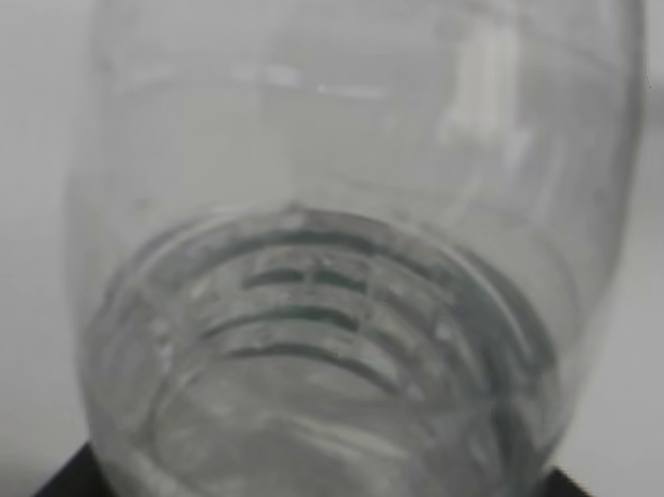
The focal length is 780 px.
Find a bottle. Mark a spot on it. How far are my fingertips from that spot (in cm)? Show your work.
Where the fingertips would meet: pixel (305, 479), depth ≈ 12.0 cm
Bottle: pixel (348, 188), depth ≈ 29.7 cm
Forward = object depth − fingertip depth = 29.7 − 12.0 = 17.7 cm
Right of the fingertips ≈ 2.1 cm
Down from the fingertips ≈ -5.8 cm
Straight-line distance = √(forward² + right² + down²) = √(17.7² + 2.1² + (-5.8)²) = 18.7 cm
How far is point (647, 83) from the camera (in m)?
0.383
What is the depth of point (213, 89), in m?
0.353
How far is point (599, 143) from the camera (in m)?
0.335
